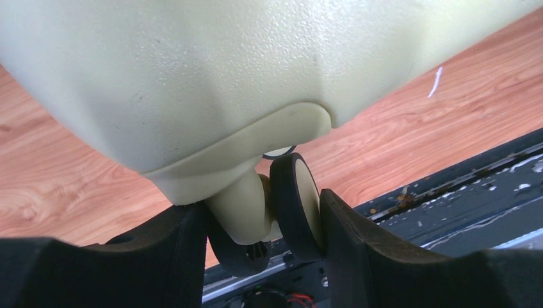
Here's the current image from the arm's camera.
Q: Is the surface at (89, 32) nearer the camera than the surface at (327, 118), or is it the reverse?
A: the surface at (89, 32)
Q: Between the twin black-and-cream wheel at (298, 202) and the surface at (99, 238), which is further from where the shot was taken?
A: the surface at (99, 238)
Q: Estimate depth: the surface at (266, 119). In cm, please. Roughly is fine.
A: 10 centimeters
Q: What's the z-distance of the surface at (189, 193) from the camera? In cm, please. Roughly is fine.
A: 11 centimeters
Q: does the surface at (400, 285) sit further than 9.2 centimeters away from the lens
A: no
